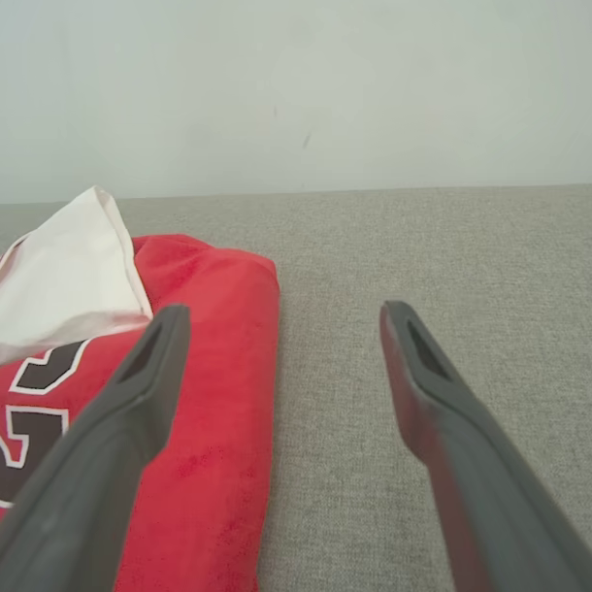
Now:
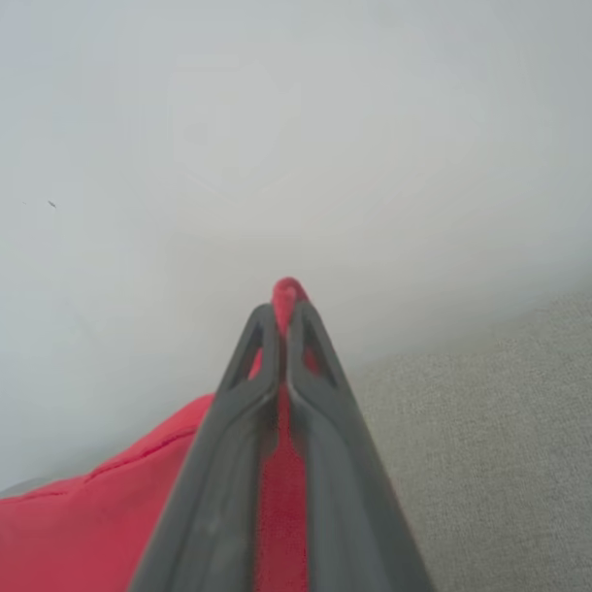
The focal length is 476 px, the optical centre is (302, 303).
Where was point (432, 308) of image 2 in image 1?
[435, 177]
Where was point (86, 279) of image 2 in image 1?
[108, 6]
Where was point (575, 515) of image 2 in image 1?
[563, 283]
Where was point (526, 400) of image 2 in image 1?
[531, 217]
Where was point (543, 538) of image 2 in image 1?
[532, 290]
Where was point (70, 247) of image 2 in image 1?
out of view
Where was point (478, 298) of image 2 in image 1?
[479, 183]
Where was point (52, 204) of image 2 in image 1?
out of view
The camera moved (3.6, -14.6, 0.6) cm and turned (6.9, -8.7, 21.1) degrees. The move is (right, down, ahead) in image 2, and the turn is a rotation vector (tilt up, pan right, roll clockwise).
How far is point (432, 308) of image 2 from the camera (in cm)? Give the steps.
Same point in image 1: (435, 177)
Lens distortion: small
Corrected for the turn = (435, 177) rotated by (-6.9, 8.7, -21.1) degrees = (464, 178)
Shift in y = 178 - 308 = -130 px
Pixels from centre = 178 - 303 = -125 px
Depth = (focal length * move down - pixels from centre * move ahead) / shift = (476 * (-14.6) - (-125) * 0.6) / (-130) = (-6949.6 - (-75)) / (-130) = -6874.6 / (-130) = 52.9 cm
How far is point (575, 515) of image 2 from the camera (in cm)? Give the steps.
Same point in image 1: (563, 283)
Lens distortion: small
Corrected for the turn = (563, 283) rotated by (-6.9, 8.7, -21.1) degrees = (644, 225)
Shift in y = 225 - 515 = -290 px
Pixels from centre = 225 - 303 = -78 px
Depth = (focal length * move down - pixels from centre * move ahead) / shift = (476 * (-14.6) - (-78) * 0.6) / (-290) = (-6949.6 - (-46.8)) / (-290) = -6902.8 / (-290) = 23.8 cm
